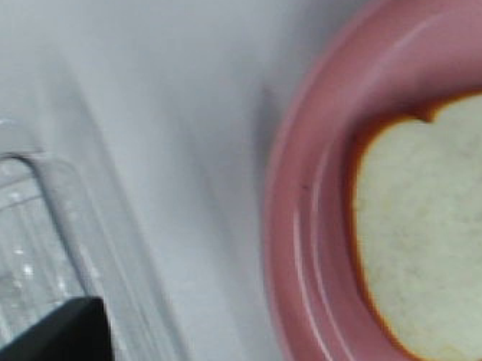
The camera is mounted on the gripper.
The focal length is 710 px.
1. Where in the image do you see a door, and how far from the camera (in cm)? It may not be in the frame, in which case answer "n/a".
n/a
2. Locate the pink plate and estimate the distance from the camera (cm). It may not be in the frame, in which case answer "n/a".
(x=321, y=320), 26.4 cm
